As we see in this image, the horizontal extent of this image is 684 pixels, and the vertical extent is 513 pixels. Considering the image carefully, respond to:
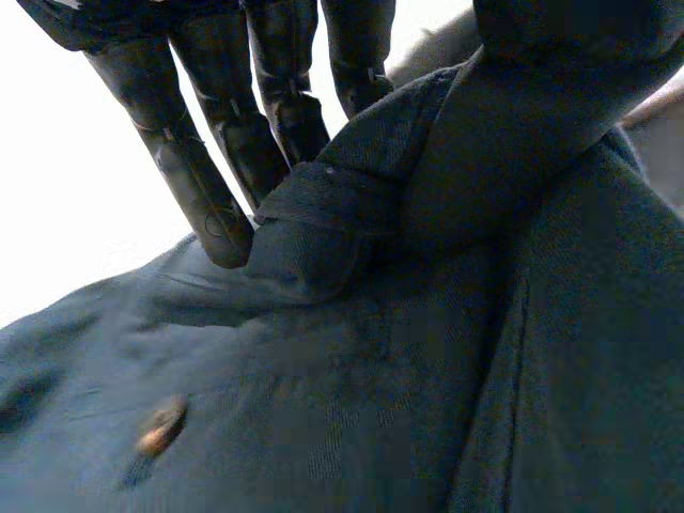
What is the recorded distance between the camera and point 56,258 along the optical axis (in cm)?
62.9

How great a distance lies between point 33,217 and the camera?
632 mm

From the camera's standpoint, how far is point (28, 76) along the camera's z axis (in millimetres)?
705

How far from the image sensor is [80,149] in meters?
0.722

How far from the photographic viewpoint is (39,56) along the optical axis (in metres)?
0.727

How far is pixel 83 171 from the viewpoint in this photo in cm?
71.1

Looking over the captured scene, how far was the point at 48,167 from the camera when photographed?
67.6 cm

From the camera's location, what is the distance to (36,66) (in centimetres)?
72.0

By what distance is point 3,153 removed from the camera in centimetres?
63.8
